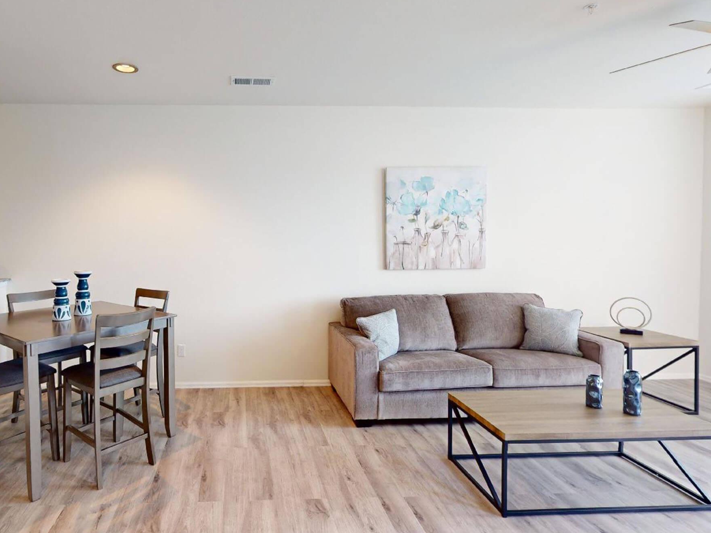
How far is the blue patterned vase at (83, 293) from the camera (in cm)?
324.6
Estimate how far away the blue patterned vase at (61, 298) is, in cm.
302.0
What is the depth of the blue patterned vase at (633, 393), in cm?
247.9
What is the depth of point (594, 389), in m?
2.592
